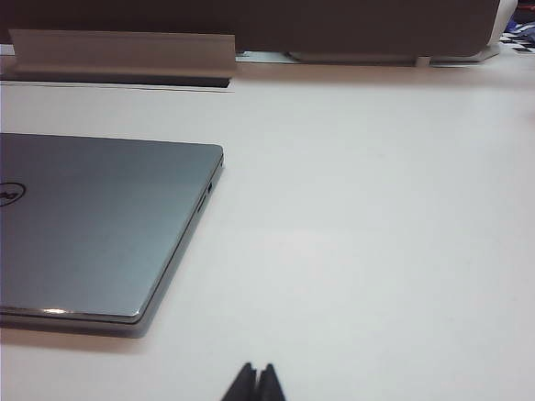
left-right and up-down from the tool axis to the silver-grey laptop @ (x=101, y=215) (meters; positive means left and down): (+0.148, +0.085)
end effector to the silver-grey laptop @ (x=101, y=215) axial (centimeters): 21.2
